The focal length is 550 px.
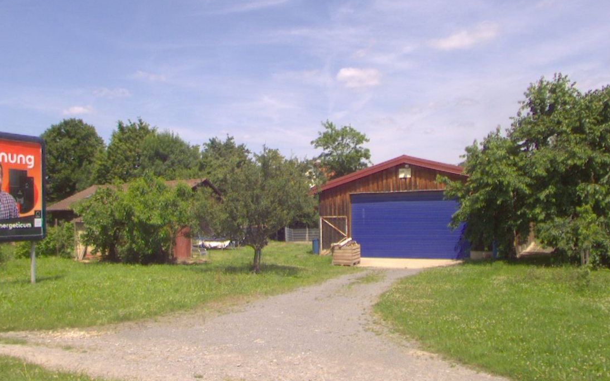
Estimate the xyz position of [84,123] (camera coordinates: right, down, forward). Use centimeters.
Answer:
(-2466, -726, 5997)

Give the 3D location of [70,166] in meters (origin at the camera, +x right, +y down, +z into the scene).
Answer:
(-24.83, -2.50, 56.22)

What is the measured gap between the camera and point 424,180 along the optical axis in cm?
2753

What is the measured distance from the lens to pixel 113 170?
51.3 metres

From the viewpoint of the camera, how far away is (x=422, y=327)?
31.2 ft

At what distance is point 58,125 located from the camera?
198ft

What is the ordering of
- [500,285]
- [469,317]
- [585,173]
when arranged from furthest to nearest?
1. [585,173]
2. [500,285]
3. [469,317]

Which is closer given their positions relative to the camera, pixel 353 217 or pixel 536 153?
pixel 536 153

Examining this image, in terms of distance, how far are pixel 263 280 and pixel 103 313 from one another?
7287mm

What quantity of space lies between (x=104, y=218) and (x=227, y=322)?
12.0m

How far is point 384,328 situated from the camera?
1015 cm

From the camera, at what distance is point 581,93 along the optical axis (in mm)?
21261

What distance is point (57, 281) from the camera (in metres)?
15.2

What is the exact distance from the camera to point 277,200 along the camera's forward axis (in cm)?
1920

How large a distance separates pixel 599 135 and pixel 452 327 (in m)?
13.1

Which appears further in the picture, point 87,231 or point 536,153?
point 87,231

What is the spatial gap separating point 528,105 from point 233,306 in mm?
15190

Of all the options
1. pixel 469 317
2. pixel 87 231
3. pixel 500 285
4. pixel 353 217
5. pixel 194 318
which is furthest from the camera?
pixel 353 217

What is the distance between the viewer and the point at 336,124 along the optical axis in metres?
63.1

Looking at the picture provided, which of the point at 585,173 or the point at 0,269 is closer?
the point at 0,269

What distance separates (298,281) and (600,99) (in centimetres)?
1439

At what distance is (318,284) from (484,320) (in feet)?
28.7

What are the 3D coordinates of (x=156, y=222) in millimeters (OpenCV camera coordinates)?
(-5469, 1107, 19713)
